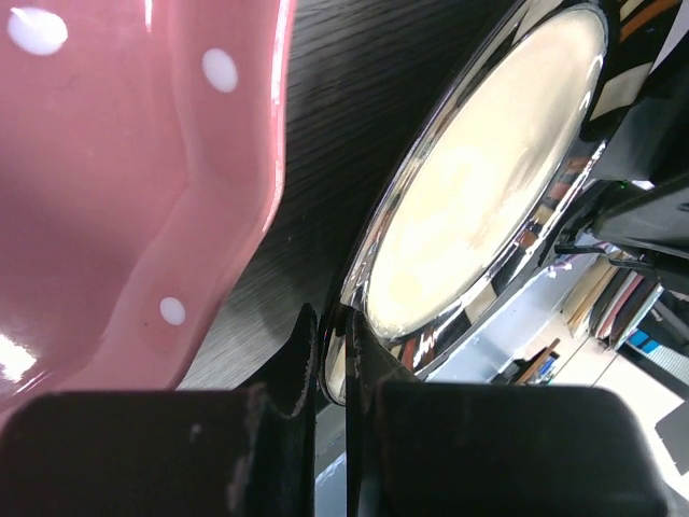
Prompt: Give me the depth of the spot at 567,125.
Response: 21.5 cm

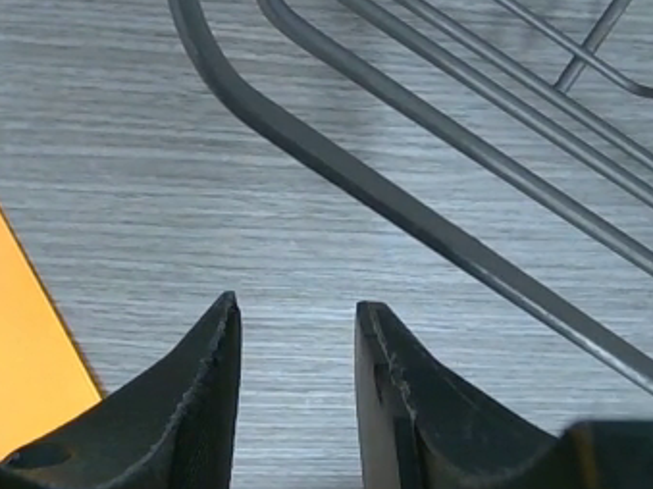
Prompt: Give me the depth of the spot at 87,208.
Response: 20.0 cm

